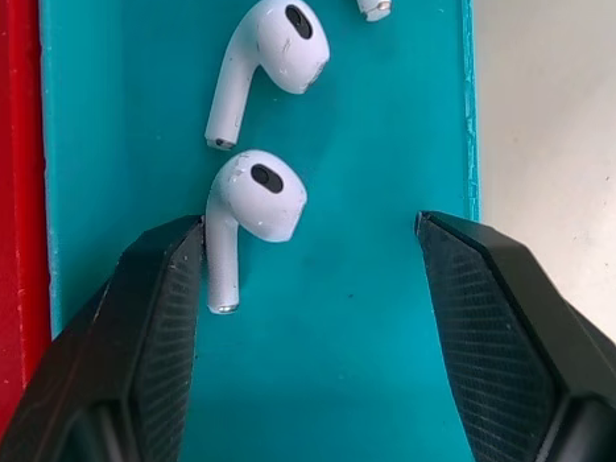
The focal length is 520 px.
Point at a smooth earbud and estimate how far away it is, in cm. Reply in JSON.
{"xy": [257, 194], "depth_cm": 9.6}
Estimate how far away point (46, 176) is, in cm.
7.7
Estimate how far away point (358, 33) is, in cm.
11.0
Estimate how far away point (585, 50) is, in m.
0.12
